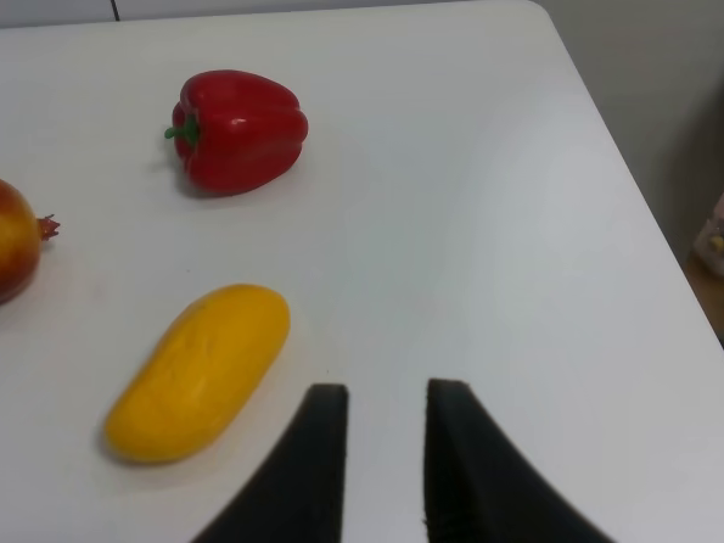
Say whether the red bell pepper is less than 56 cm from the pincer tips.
Yes.
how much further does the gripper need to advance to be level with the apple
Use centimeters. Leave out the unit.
30.2
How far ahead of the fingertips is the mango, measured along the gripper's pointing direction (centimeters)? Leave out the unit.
23.3
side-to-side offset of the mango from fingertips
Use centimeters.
left 9.0
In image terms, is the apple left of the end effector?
Yes.
